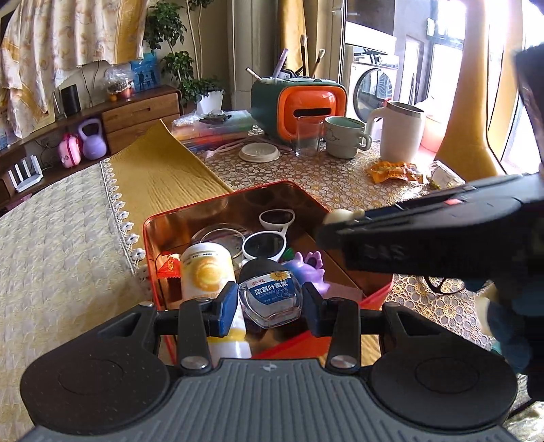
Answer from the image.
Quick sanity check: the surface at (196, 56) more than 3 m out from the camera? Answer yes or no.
no
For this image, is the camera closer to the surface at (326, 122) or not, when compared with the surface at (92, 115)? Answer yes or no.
yes
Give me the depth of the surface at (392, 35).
1.47 m
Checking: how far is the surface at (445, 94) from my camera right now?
1.95 m
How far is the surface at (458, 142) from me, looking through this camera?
0.68 m
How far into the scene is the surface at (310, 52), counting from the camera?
1.32 m
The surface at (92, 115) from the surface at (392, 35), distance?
2.30 m
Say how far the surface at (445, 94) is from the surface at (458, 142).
2.07 m
